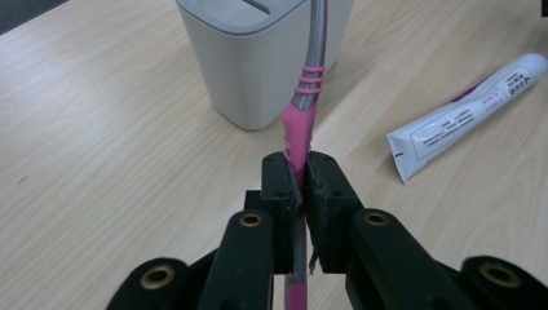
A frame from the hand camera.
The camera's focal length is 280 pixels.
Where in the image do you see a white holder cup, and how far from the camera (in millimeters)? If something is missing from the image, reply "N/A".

(259, 58), 191 mm

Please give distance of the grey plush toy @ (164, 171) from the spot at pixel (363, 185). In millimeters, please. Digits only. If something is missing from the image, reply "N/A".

N/A

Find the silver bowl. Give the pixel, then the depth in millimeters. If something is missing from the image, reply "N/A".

N/A

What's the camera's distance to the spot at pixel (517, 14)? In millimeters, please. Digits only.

350

